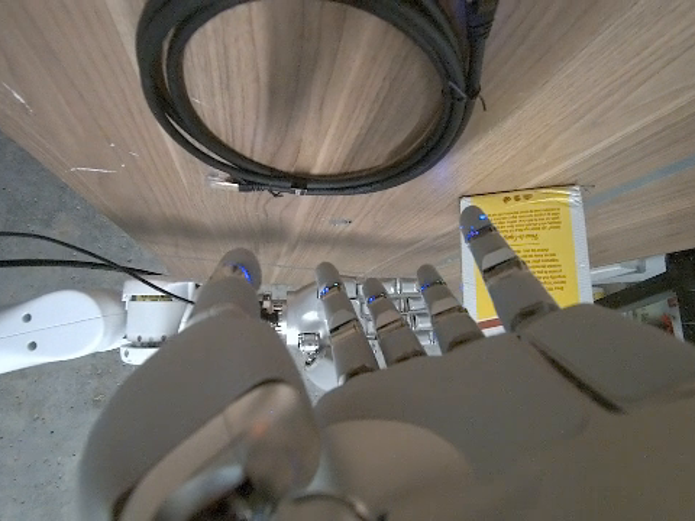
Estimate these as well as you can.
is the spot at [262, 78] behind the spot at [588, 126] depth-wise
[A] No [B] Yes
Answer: [A] No
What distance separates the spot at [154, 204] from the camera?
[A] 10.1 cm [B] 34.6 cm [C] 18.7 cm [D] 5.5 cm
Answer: [B] 34.6 cm
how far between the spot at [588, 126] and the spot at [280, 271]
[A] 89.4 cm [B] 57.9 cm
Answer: [B] 57.9 cm
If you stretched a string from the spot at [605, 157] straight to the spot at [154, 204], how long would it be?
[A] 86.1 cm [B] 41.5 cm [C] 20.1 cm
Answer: [B] 41.5 cm
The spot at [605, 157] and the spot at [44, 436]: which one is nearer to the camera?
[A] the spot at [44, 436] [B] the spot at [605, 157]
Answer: [B] the spot at [605, 157]
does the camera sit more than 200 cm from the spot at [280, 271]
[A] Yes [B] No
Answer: [B] No
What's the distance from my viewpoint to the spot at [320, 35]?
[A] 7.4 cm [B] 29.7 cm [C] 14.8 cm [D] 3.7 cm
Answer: [C] 14.8 cm
